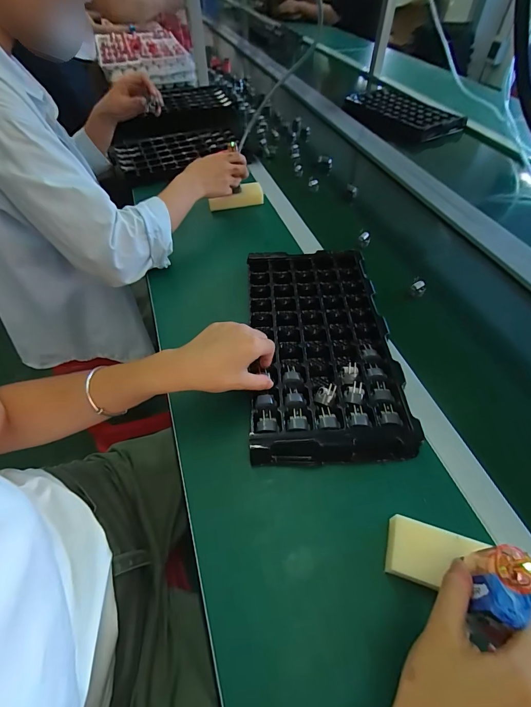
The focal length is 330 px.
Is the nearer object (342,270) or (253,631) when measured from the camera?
(253,631)

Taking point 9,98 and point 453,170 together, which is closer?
point 9,98

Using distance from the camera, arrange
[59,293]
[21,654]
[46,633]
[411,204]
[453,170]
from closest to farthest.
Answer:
[21,654]
[46,633]
[59,293]
[411,204]
[453,170]

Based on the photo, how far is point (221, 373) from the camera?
37.1 cm

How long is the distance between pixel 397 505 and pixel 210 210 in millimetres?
649

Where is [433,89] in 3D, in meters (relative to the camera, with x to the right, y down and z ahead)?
(0.646, -1.018, 1.271)

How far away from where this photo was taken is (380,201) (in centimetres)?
104.7

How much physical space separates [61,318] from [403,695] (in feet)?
2.489

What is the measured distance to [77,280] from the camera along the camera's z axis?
2.091 ft

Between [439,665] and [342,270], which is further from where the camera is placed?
[342,270]

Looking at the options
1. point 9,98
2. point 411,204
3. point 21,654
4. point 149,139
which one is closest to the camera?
point 21,654

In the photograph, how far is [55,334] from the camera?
70.4 cm

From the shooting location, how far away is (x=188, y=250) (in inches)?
26.70

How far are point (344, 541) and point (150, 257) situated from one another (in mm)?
505

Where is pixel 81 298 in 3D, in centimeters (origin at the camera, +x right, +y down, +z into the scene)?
(-36.9, -11.1, 66.3)

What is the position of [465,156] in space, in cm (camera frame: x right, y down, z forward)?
(66.6, -65.8, 110.1)

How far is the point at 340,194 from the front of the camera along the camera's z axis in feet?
2.585

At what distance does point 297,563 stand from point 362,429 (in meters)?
0.158

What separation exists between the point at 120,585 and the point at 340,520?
10.07 inches

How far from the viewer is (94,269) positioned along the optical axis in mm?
528

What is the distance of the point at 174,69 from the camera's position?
1.209 m

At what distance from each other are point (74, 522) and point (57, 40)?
96.4 cm

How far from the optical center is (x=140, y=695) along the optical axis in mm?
382
